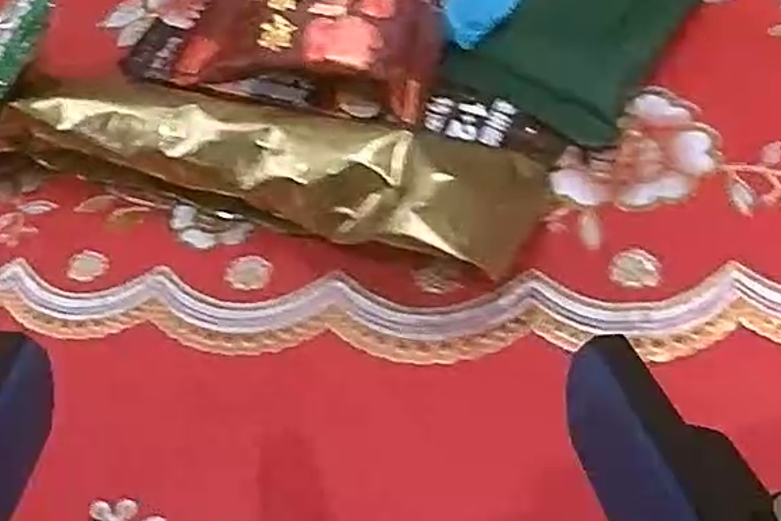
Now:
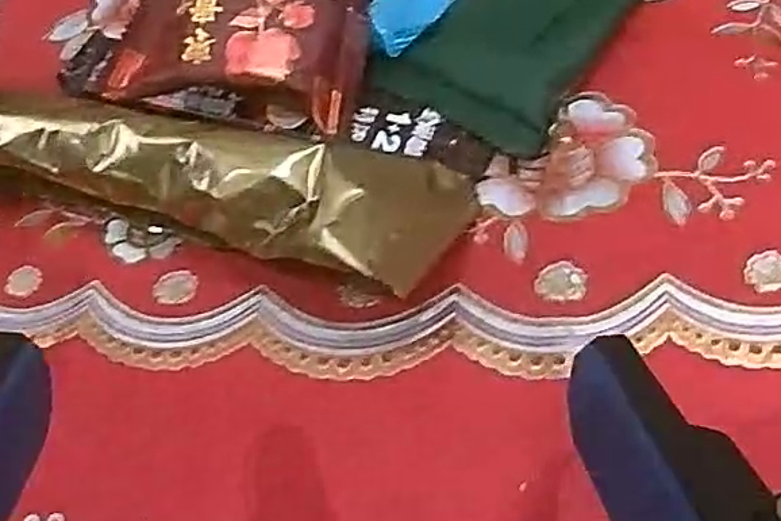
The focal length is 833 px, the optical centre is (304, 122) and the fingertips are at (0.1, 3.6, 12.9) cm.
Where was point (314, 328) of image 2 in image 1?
[392, 312]
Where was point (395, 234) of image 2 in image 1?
[477, 220]
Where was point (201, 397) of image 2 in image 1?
[279, 381]
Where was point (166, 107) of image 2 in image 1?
[235, 94]
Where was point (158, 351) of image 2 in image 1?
[232, 336]
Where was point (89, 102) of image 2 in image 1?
[156, 87]
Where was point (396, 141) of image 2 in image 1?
[471, 130]
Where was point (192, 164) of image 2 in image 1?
[273, 149]
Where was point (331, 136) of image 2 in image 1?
[409, 124]
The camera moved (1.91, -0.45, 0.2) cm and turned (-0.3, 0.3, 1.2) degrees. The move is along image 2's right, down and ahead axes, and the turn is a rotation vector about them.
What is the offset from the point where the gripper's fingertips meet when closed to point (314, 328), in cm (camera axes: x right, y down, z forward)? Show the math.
In image 1: (392, 312)
Lens distortion: small
With the camera's turn undone = (392, 312) rotated by (0.3, -0.3, -1.2) degrees = (391, 305)
Disparity in x = 391 - 314 = 77 px
Pixels from centre = 391 - 304 = 87 px
Depth = (focal length · move right - pixels from centre · move ahead) / disparity = (833 · 1.91 - 87 · 0.2) / 77 = (1591.03 - 17.4) / 77 = 1573.63 / 77 = 20.4 cm
Right of the camera = (x - centre x) · depth / focal length = (314 - 304) · 20.4 / 833 = 0.2 cm
Down from the camera = (y - centre y) · depth / focal length = (328 - 122) · 20.4 / 833 = 5.0 cm
Offset = (right, down, depth) - fingertips = (0.2, 5.0, 20.4) - (0.1, 3.6, 12.9) = (0.1, 1.4, 7.5) cm
Is that point where the fingertips would close? no
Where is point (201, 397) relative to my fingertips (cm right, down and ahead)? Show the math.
In image 1: (279, 381)
Lens distortion: small
With the camera's turn undone = (279, 381) rotated by (0.3, -0.3, -1.2) degrees = (280, 377)
Disparity in x = 280 - 201 = 79 px
Pixels from centre = 280 - 304 = -24 px
Depth = (focal length · move right - pixels from centre · move ahead) / disparity = (833 · 1.91 - (-24) · 0.2) / 79 = (1591.03 - (-4.8)) / 79 = 1595.83 / 79 = 20.2 cm
Right of the camera ≈ -2.6 cm
Down from the camera ≈ 6.9 cm
Offset = (right, down, depth) - fingertips = (-2.6, 6.9, 20.2) - (0.1, 3.6, 12.9) = (-2.7, 3.3, 7.3) cm
Is that point where the fingertips would close? no
